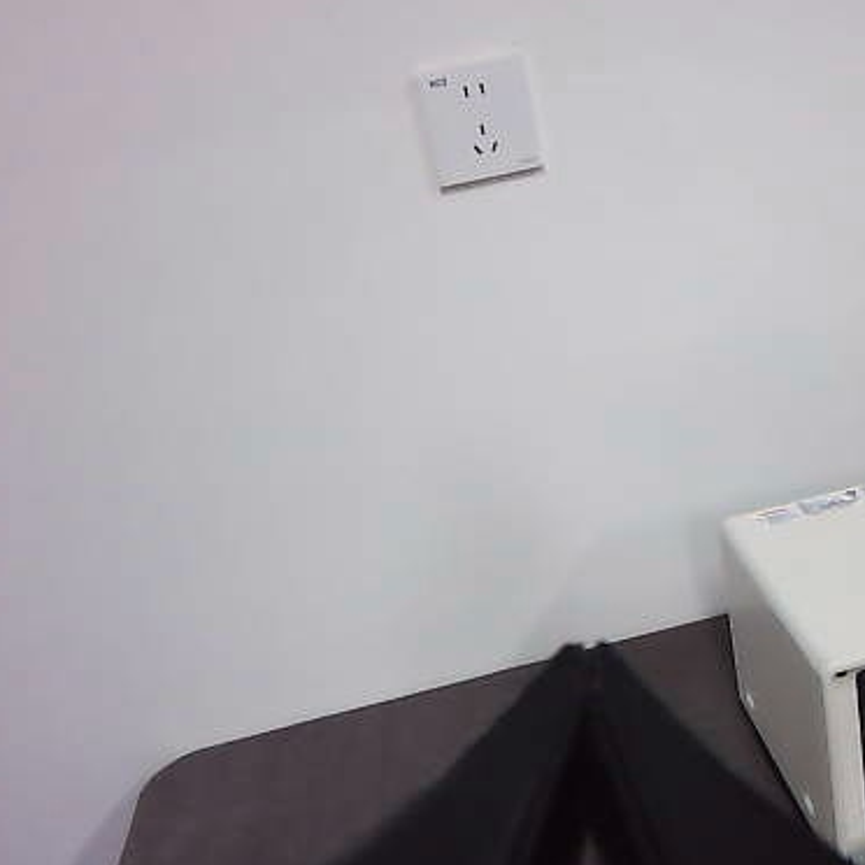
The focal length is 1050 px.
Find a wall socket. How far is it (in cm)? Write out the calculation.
Position in the image: (477, 105)
Edges: (426, 131), (534, 111)
Size in the image = √((534 - 426)² + (131 - 111)²) = 110 px
Actual size ≈ 8.6 cm
Depth = focal length × actual size / size in the image = 1050 × 8.6 / 110 = 82.1 cm
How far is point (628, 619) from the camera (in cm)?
105.1
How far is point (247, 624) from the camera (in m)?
0.965
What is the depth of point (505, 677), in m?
1.029
